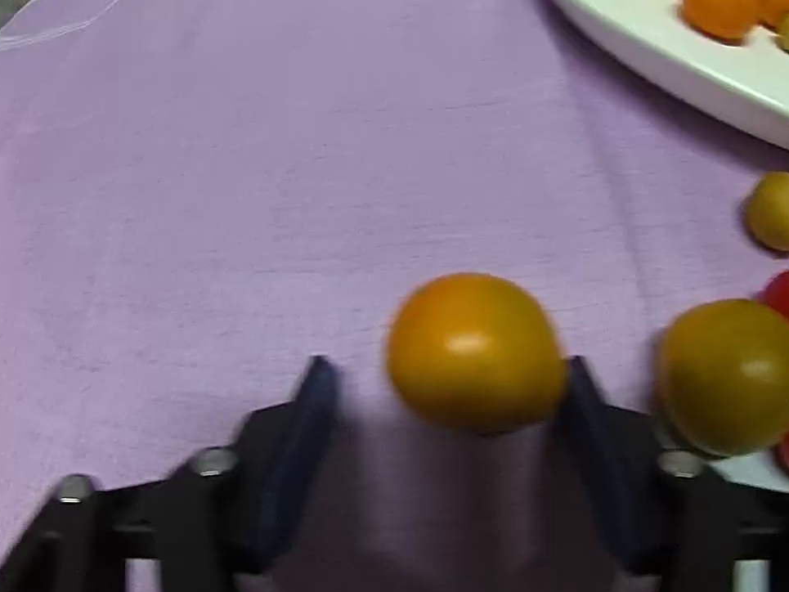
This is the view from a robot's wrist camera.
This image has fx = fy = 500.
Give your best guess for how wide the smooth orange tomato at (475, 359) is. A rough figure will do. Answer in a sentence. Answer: The span of the smooth orange tomato at (475, 359) from edge to edge is 4 cm.
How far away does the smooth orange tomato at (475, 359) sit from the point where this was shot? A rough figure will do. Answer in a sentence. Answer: The smooth orange tomato at (475, 359) sits 10 cm from the camera.
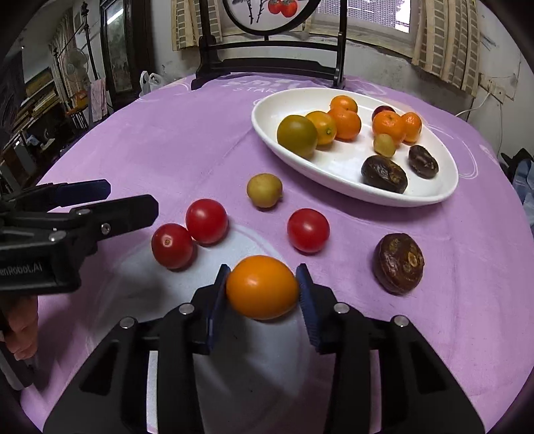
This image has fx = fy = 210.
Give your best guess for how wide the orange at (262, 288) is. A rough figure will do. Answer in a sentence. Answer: The span of the orange at (262, 288) from edge to edge is 4 cm.
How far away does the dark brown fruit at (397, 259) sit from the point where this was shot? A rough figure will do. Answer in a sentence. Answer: The dark brown fruit at (397, 259) sits 11 cm from the camera.
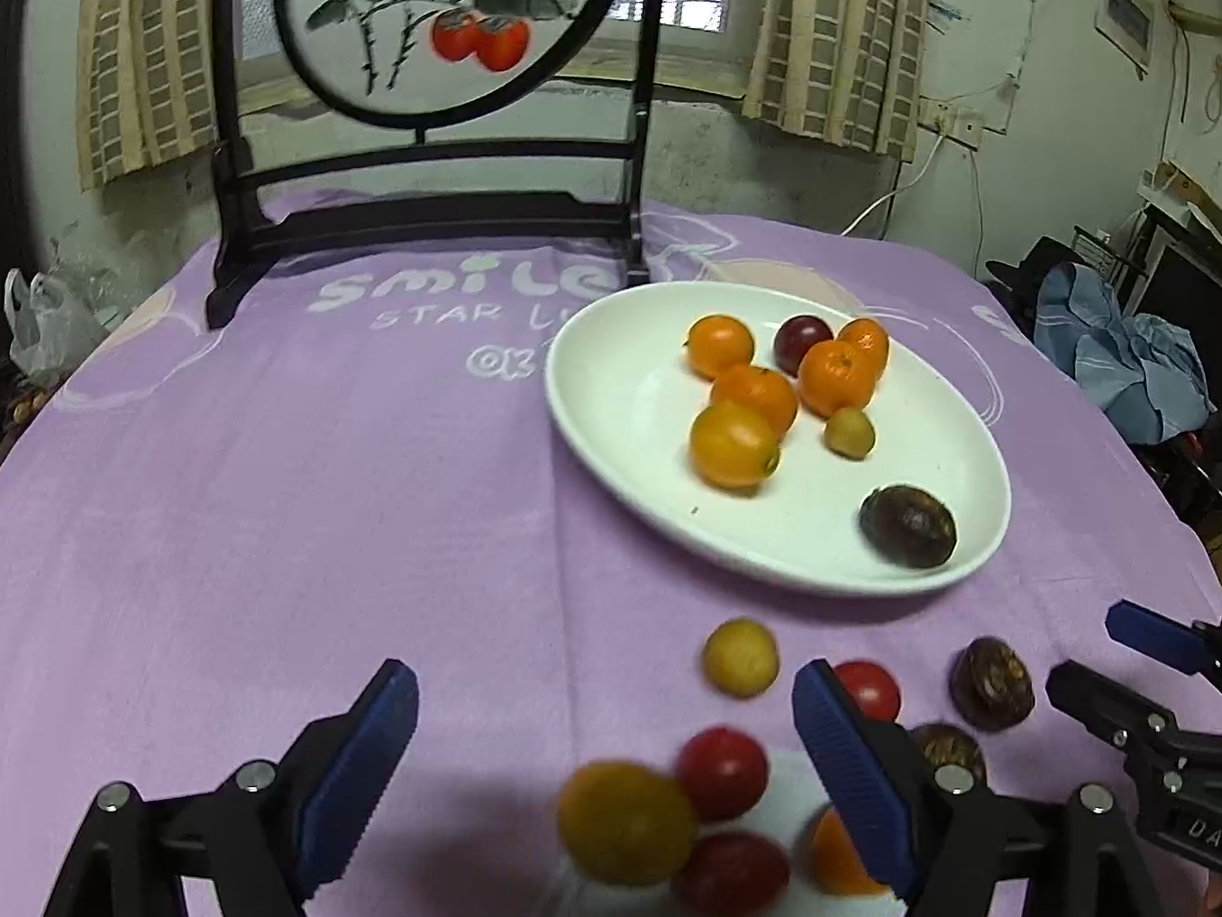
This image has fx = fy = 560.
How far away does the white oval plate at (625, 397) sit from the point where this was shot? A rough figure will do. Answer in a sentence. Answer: The white oval plate at (625, 397) sits 29 cm from the camera.
